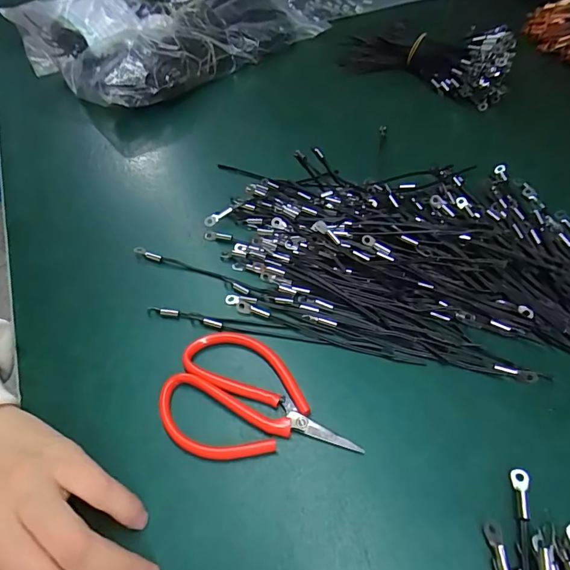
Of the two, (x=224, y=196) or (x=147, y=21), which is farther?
(x=147, y=21)

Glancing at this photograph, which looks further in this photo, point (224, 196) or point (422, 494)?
point (224, 196)

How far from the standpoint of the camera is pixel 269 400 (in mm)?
245

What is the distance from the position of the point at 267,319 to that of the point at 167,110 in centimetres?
27.6

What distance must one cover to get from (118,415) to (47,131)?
322 millimetres

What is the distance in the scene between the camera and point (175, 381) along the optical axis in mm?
251

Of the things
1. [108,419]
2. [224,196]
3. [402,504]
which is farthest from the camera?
[224,196]

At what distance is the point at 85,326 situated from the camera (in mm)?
286

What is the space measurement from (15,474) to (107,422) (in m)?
0.06

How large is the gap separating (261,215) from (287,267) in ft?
0.19

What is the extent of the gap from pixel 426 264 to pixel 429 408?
9.7 centimetres

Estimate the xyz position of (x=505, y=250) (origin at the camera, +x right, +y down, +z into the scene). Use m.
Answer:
(0.152, -0.024, 0.291)

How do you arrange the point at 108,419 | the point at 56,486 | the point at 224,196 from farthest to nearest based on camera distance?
1. the point at 224,196
2. the point at 108,419
3. the point at 56,486

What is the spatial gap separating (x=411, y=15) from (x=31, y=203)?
0.55m

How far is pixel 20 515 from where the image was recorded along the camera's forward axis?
0.18m

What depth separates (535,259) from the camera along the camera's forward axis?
0.29m

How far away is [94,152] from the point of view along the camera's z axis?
39.0 cm

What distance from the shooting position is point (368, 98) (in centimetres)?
48.2

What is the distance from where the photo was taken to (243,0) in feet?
1.62

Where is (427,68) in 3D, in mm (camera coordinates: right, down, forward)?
(156, -237, 462)

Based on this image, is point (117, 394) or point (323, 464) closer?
point (323, 464)

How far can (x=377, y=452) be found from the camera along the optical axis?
9.08 inches

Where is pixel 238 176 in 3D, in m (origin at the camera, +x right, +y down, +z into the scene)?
(-0.041, -0.094, 0.368)
